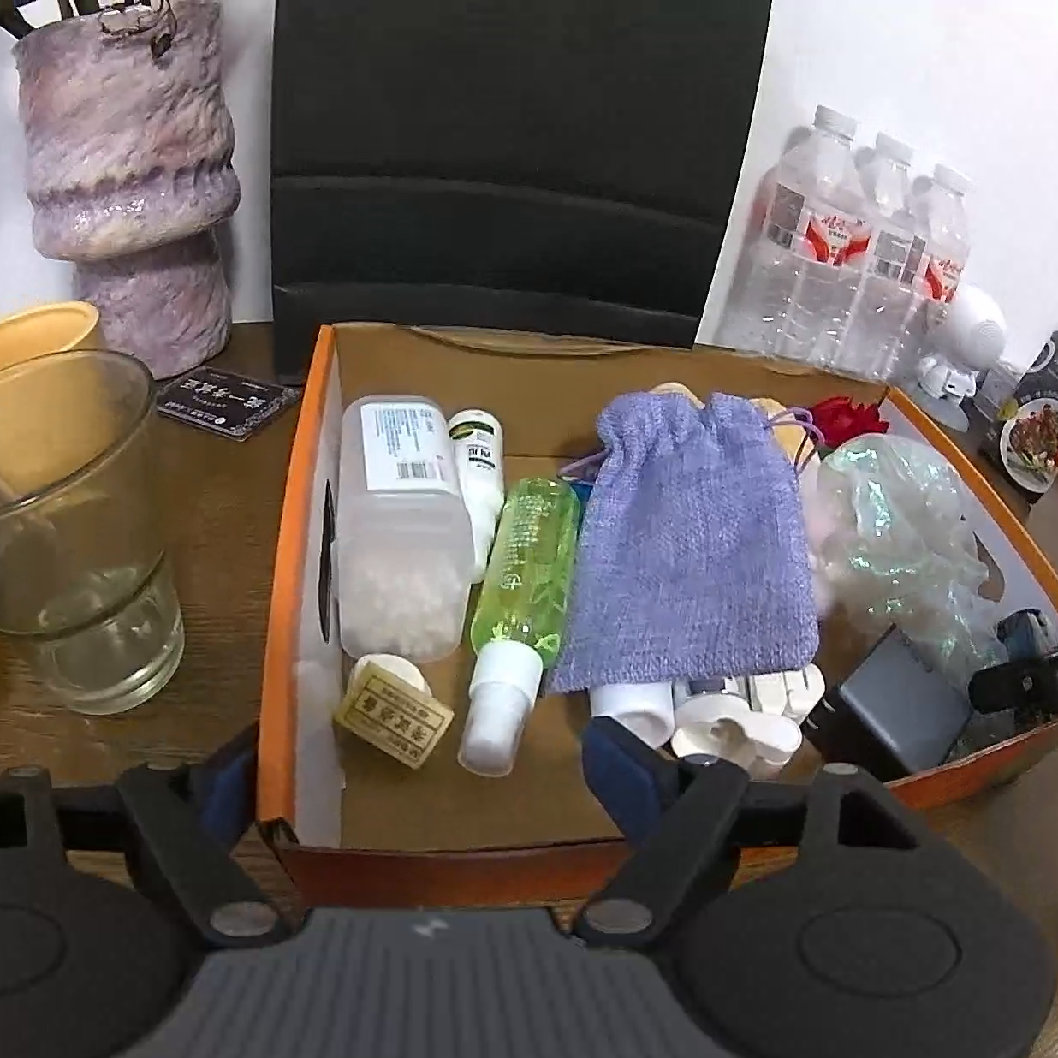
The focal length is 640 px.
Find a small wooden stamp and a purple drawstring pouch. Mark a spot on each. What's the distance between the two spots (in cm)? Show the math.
Small wooden stamp: at (390, 720), depth: about 19.2 cm
Purple drawstring pouch: at (692, 549), depth: about 20.7 cm
Gap in the image plane: about 11.5 cm
Depth gap = 20.7 - 19.2 = 1.5 cm
Total distance = sqrt(gap in the image plane^2 + depth gap^2) = sqrt(11.5^2 + 1.5^2) = 11.6 cm
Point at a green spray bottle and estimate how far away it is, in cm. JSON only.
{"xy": [519, 582], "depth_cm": 22.5}
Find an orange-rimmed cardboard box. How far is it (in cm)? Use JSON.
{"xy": [297, 534], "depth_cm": 17.4}
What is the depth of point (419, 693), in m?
0.194
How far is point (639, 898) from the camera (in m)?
0.063
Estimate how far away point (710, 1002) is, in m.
0.044
